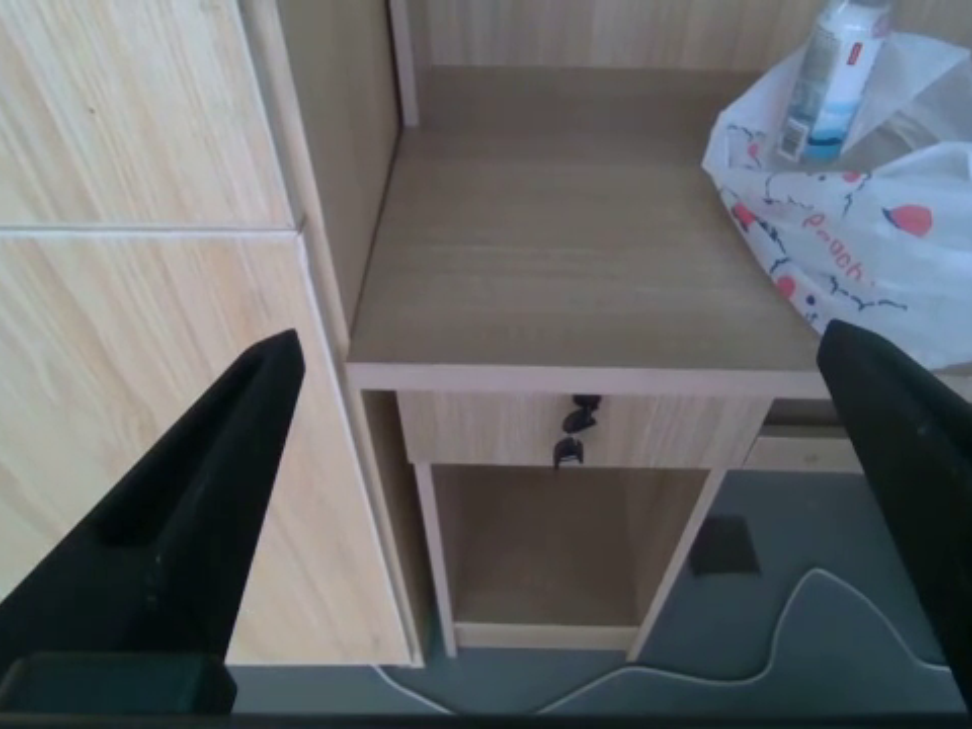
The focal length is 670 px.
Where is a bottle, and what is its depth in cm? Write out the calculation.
Location: (843, 73)
Edge pixels: (801, 67), (864, 90)
Apparent size = √((864 − 801)² + (90 − 67)²) = 67 px
True size ≈ 5.0 cm
Depth = focal length × true size / apparent size = 670 × 5.0 / 67 = 50.0 cm
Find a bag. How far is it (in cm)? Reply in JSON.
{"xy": [920, 203], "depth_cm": 42.2}
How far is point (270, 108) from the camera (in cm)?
32.8
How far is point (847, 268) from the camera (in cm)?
44.3
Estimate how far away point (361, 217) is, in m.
0.50
